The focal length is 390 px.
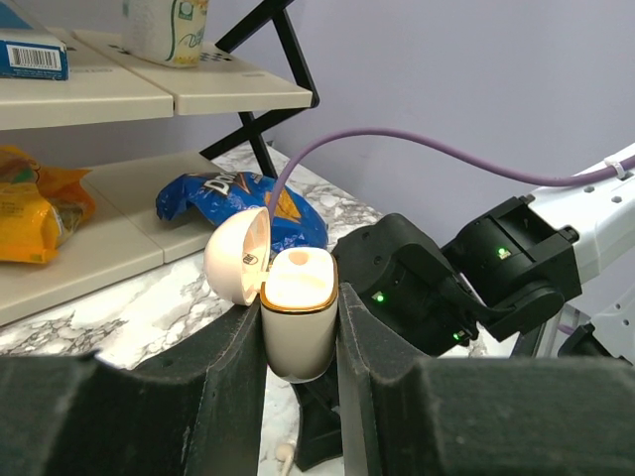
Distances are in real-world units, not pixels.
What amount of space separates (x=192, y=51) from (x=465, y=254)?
0.450 meters

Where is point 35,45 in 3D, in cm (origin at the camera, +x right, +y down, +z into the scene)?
(-25.0, -17.4, 33.8)

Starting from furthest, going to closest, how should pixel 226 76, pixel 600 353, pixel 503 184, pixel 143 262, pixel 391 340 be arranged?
pixel 503 184 → pixel 226 76 → pixel 143 262 → pixel 600 353 → pixel 391 340

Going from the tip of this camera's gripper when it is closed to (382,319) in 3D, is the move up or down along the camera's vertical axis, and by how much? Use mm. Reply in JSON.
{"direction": "down", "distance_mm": 33}

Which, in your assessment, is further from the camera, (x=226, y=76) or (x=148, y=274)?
(x=226, y=76)

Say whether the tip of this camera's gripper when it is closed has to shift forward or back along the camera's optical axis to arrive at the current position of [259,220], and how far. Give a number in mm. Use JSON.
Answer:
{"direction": "back", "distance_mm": 20}

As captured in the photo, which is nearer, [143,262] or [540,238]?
[540,238]

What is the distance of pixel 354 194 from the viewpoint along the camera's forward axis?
3.040 ft

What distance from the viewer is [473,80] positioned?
0.699 m

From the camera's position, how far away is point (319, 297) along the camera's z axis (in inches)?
4.22

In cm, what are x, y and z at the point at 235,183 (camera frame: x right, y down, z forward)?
(-12.2, -8.5, 56.2)

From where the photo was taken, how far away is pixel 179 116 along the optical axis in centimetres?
73.2

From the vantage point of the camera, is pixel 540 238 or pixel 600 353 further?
pixel 600 353

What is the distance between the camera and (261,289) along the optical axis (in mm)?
113

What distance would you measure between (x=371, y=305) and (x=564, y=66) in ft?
1.988

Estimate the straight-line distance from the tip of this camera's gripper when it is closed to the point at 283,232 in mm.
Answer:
412

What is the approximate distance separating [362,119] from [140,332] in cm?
63.4

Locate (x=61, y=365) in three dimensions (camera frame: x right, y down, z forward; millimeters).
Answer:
(-23, 11, 34)

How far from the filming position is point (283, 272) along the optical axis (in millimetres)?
122

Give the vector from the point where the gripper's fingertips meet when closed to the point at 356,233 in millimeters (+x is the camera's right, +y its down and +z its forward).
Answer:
(32, -25, 124)

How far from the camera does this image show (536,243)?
0.263 meters

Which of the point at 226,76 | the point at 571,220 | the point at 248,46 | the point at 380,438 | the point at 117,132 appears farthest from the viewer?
the point at 248,46

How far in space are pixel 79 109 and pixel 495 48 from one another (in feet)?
2.118

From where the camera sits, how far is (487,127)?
0.709m

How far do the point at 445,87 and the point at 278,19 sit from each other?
0.336 meters

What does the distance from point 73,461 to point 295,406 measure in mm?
412

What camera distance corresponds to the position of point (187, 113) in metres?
0.426
